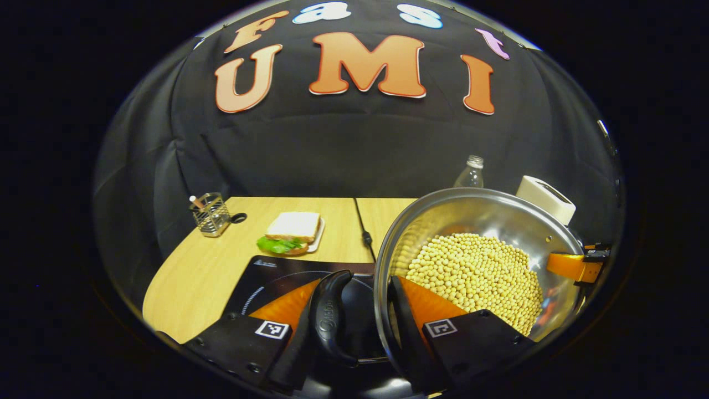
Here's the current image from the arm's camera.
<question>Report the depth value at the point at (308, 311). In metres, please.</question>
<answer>Around 0.083 m.</answer>
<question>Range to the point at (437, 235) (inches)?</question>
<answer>It's roughly 8.0 in from the lens.</answer>
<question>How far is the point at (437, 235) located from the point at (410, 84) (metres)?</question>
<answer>Roughly 0.514 m in a straight line.</answer>
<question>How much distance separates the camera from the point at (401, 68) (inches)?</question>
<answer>It's roughly 15.2 in from the lens.</answer>
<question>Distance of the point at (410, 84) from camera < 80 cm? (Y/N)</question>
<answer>Y</answer>
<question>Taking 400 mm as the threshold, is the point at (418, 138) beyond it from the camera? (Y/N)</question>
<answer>Y</answer>
